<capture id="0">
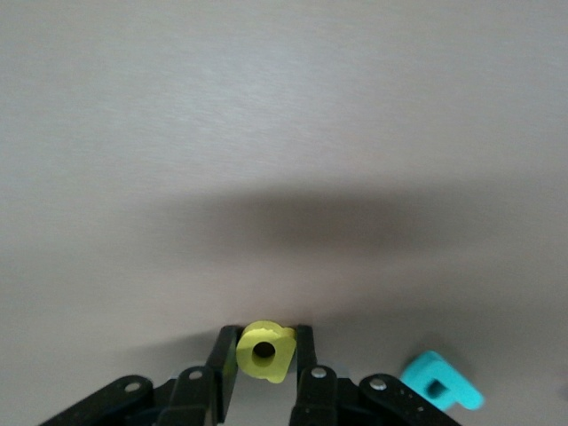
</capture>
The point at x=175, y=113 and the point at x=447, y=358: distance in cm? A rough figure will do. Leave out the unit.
17

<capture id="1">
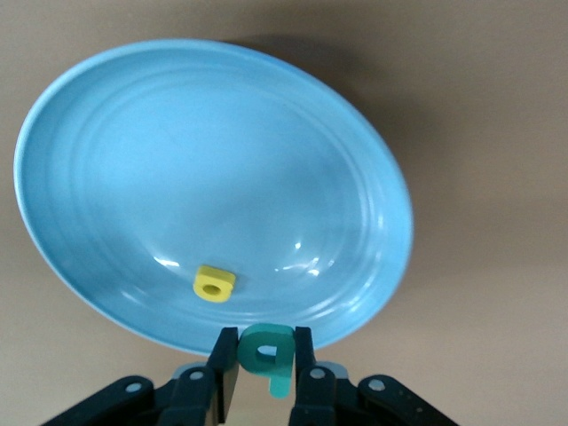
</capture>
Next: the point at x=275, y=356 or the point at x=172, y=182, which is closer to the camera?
point at x=275, y=356

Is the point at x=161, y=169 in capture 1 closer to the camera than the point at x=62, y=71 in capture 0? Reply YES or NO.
NO

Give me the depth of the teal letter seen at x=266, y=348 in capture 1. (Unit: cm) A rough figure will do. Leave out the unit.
16

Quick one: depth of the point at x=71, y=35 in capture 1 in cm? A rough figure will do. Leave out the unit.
15

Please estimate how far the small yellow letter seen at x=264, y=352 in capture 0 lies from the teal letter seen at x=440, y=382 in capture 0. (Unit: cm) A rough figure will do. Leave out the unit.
8

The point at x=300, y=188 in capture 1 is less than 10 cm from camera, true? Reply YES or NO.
NO

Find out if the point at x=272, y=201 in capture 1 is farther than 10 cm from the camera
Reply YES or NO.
YES

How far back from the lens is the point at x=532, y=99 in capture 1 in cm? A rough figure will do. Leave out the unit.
15

